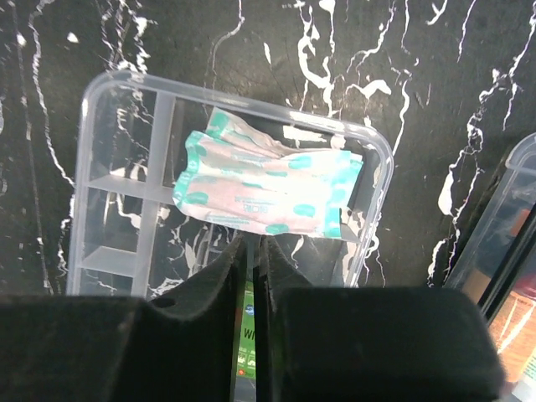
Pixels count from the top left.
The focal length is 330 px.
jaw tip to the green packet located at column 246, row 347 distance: 8 centimetres.
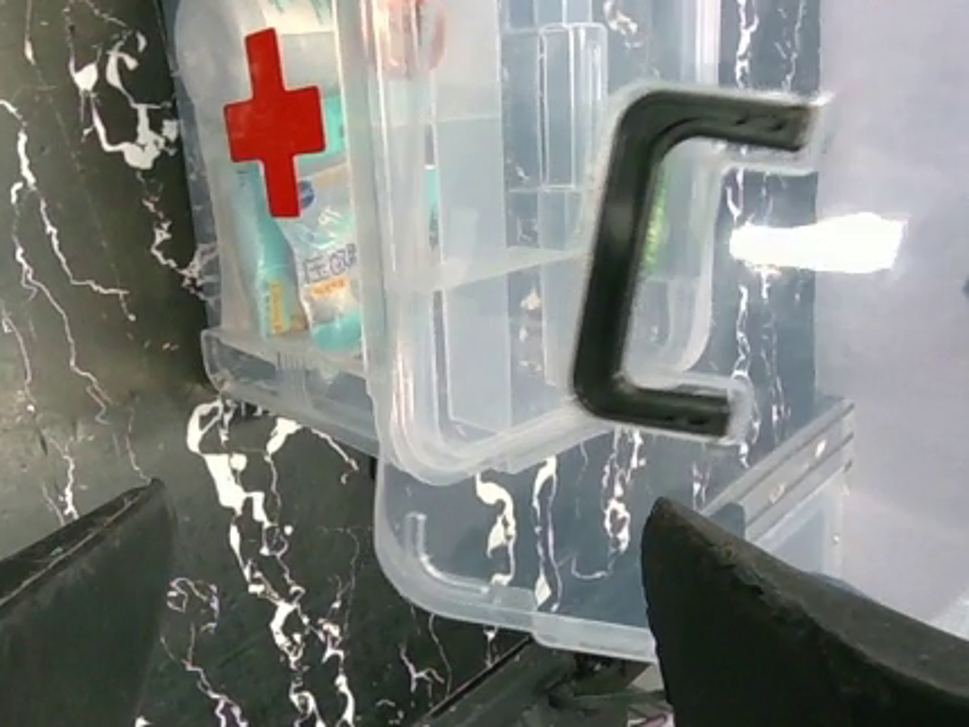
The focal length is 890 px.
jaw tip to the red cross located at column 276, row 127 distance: 17 centimetres.
